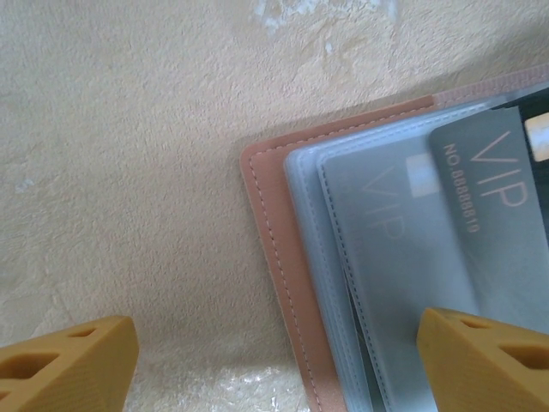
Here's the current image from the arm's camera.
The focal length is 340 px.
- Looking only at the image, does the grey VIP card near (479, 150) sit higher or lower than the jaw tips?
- higher
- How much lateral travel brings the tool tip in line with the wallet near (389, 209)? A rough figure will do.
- right: 31 mm
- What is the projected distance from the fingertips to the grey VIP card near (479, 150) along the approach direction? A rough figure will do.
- 18 mm
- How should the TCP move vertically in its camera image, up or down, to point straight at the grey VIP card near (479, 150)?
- up
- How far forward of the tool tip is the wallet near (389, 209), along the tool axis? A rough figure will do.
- 10 mm
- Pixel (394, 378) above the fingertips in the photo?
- no
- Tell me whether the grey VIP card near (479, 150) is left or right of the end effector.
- right
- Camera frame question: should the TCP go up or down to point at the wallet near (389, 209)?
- up
